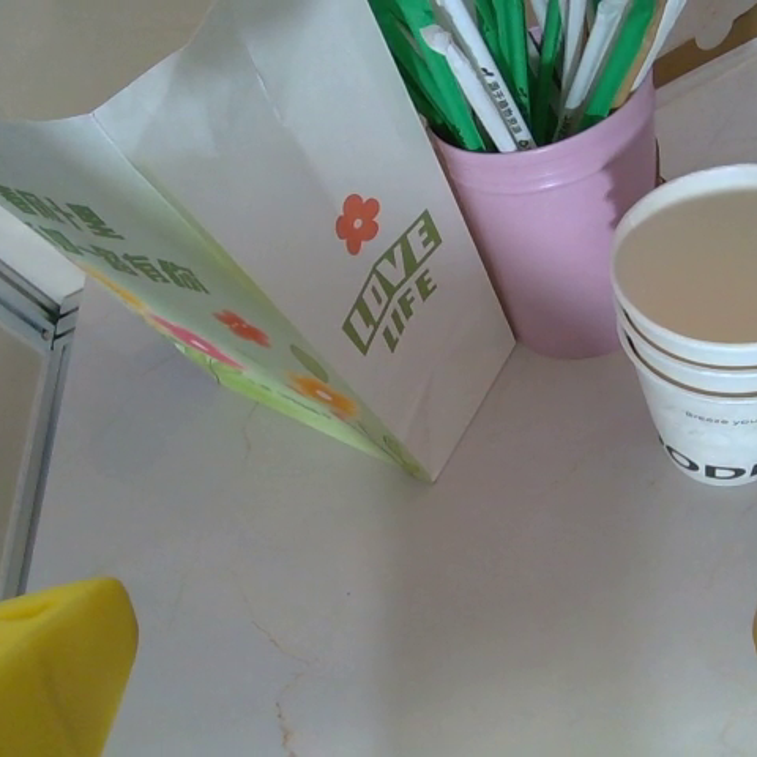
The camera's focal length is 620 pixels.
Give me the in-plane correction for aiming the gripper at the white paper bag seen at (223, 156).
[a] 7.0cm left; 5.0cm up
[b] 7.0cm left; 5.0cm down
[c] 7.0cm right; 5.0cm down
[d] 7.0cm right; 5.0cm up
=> a
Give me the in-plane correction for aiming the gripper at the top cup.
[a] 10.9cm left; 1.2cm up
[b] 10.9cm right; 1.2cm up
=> b
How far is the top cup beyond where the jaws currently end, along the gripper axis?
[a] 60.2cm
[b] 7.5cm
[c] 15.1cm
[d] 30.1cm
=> c
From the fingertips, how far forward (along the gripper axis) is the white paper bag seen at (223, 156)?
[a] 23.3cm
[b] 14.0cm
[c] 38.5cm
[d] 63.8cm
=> b
